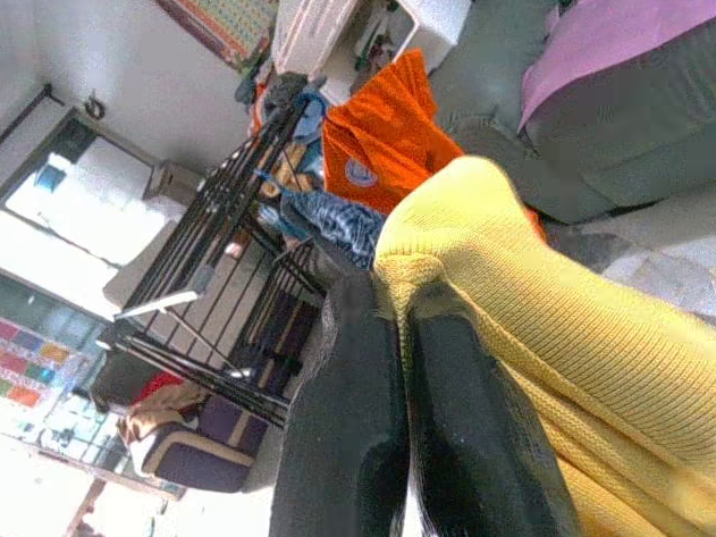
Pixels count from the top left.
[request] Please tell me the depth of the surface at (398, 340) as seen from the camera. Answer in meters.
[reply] around 0.074 m
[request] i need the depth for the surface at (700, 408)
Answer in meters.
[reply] around 0.085 m
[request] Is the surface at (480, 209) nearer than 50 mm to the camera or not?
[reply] no
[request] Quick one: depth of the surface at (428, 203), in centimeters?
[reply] around 10.5 cm
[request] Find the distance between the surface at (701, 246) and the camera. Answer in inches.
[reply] around 36.2 in
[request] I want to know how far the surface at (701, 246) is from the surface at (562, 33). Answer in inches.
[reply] around 20.9 in
